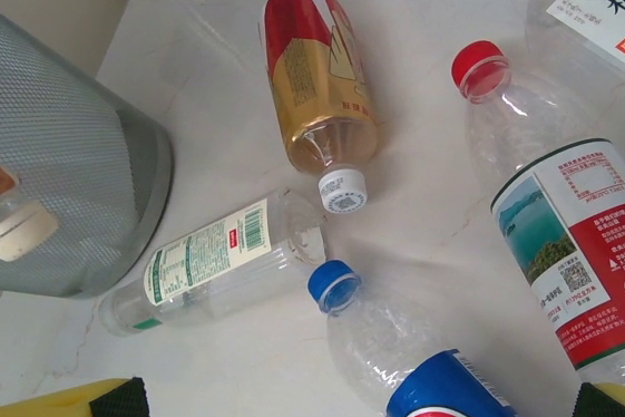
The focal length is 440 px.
For someone facing the lens head-on, which arm, left or right, could reach the green-white bottle at pixel (213,263) without crossing their body?
=> right
If I want a cropped picture showing the red-white bottle at pixel (592,257) without the red-gold bottle at pixel (318,79), should I cut from the left or right side?
=> left
Using a camera frame where z increases straight out from the lens, is the z value of the red-white bottle at pixel (592,257) smaller than that of the green-white bottle at pixel (213,263)?
=> yes
If a grayscale depth render shows close things white and distant things black, which would be whiter, the red-white bottle at pixel (592,257) or the red-gold bottle at pixel (318,79)?
=> the red-white bottle
Suppose the green-white bottle at pixel (213,263) leans over sideways onto the red-gold bottle at pixel (318,79). Which side of the green-white bottle at pixel (213,263) should be propped, right or left, camera's view?
=> right
From which side should air be blown at the red-white bottle at pixel (592,257) to move it away from the photo's middle, left or right?
=> left
